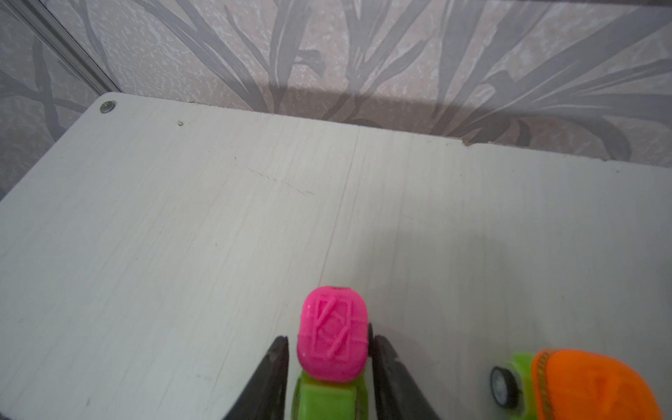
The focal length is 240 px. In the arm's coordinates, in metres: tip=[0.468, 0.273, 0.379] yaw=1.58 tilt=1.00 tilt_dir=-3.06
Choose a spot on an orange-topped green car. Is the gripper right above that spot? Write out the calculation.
Orange-topped green car: pixel (551, 384)
Spot straight below the gripper: (324, 347)
Offset right in the image ≈ 0.074 m
Offset up in the image ≈ -0.011 m
Image right, in the arm's axes = (cos(yaw), sin(yaw)) = (cos(1.58), sin(1.58)) = (-0.009, 1.000)
Image up, in the arm's axes = (-sin(yaw), cos(yaw)) = (-1.000, -0.009)
Move = offset right × image right + offset up × image up = 0.074 × (-0.009, 1.000) + (-0.011) × (-1.000, -0.009) = (0.010, 0.074) m
Target = tip + move = (0.468, 0.273) + (0.010, 0.074) = (0.478, 0.347) m
Distance to move = √(0.010² + 0.074²) = 0.075 m
Lined up (within 0.02 m)? 0.075 ≥ 0.02, so no
